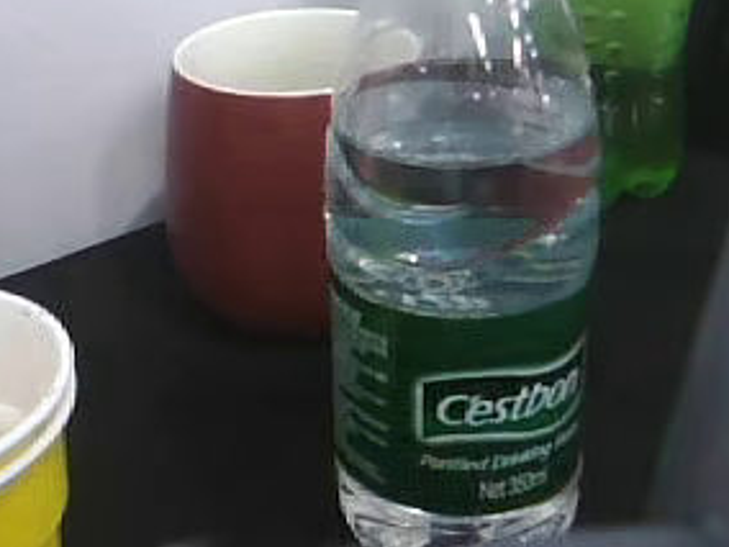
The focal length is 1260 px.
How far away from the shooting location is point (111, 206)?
1.480 ft

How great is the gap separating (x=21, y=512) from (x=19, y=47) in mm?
224

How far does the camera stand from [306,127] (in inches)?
13.91

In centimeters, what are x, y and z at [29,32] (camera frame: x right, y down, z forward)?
(-11.0, -7.9, 40.7)

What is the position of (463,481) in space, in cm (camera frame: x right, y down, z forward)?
(2.1, 4.5, 27.6)

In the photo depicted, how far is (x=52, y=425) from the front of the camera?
224 millimetres

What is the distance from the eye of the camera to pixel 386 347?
0.265 metres

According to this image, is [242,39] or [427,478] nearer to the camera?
[427,478]

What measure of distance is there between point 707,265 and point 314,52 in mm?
145

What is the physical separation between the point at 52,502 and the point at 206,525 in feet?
0.276

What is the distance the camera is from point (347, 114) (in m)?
0.255

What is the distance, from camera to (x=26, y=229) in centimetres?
43.1

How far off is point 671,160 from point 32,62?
0.754ft

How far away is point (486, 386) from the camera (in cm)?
26.6

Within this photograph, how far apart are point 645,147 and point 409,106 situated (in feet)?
0.772

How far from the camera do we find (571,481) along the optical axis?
295mm

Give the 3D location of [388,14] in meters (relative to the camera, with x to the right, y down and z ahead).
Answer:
(0.005, -0.050, 0.247)

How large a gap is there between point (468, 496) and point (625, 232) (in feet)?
0.622

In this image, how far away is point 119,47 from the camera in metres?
0.431

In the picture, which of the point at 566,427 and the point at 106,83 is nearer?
the point at 566,427
